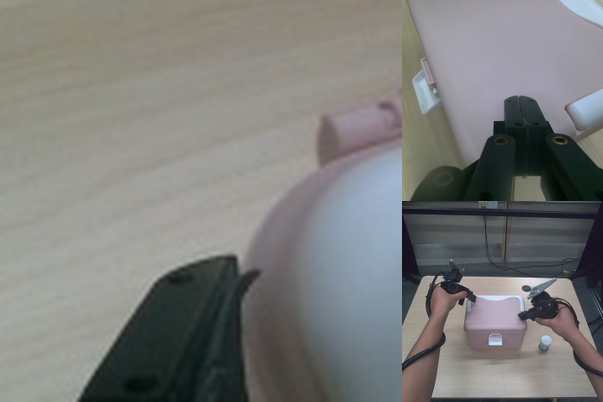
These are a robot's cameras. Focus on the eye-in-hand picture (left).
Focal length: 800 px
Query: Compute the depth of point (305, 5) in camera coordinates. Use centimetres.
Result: 29.0 centimetres
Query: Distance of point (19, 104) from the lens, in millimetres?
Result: 267 millimetres
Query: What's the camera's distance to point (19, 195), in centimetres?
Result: 25.9 centimetres
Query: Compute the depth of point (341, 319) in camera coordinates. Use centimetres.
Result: 9.4 centimetres
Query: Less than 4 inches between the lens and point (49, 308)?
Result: no
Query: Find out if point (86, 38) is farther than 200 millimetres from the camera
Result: yes
